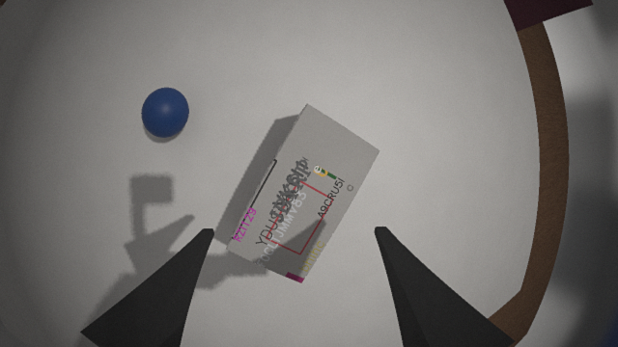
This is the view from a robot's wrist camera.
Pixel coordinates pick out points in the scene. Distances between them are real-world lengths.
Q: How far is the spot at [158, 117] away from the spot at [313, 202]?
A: 13.4 cm
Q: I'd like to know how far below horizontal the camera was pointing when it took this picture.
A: 79°
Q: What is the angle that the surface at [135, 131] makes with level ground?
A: 0°
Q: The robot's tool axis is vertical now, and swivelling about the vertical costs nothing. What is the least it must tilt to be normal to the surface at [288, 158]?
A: 0°
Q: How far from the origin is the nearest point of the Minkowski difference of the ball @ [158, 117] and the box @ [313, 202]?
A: 8.0 cm
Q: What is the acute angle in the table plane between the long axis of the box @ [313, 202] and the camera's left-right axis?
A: 60°
